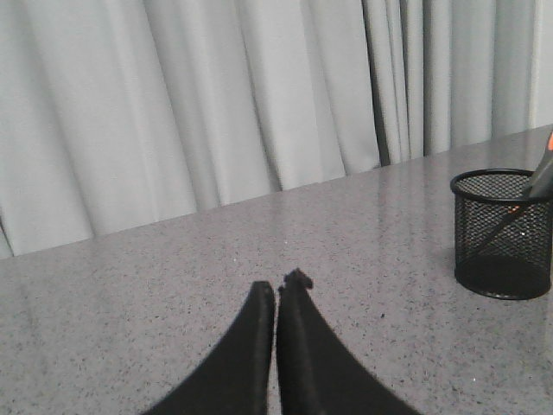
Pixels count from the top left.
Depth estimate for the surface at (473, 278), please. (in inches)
15.7 in
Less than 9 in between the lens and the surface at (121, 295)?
no
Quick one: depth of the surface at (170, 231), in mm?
627 mm
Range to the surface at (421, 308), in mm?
388 mm
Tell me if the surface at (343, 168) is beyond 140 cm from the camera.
no
